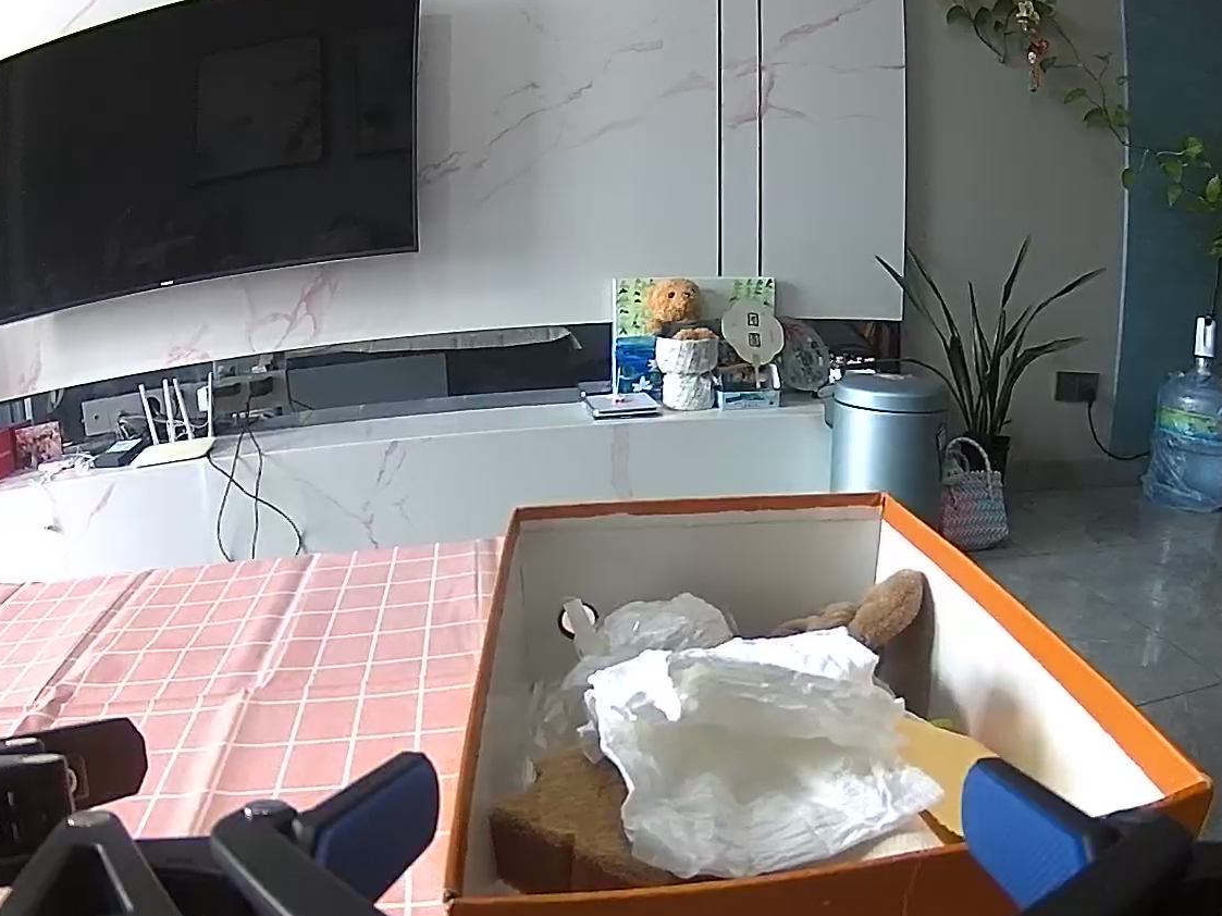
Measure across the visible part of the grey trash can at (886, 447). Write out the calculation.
Actual size ~ 21.5 cm
Edges: (833, 444), (939, 451)
Size in the image = sqrt((939 - 833)**2 + (451 - 444)**2) = 106 px
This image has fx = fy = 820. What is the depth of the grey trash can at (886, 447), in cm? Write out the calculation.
Distance = focal length * actual size / size in the image = 820 * 21.5 / 106 = 166.3 cm
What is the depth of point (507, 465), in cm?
160.5
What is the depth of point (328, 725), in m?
0.420
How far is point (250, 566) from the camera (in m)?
0.642
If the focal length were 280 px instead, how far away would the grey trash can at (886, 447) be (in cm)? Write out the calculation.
Distance = focal length * actual size / size in the image = 280 * 21.5 / 106 = 56.8 cm
